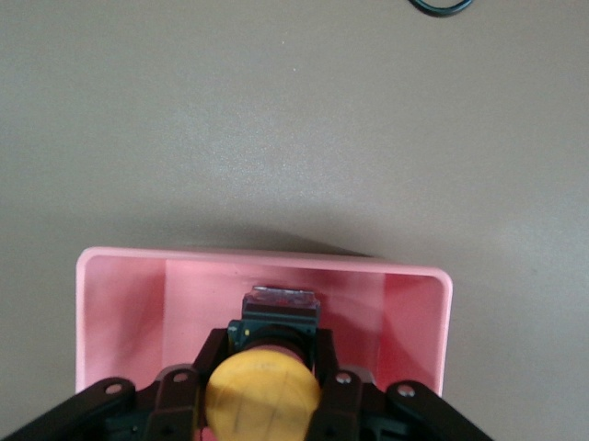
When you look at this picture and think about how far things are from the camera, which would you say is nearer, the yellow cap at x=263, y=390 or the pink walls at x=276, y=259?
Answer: The yellow cap is closest.
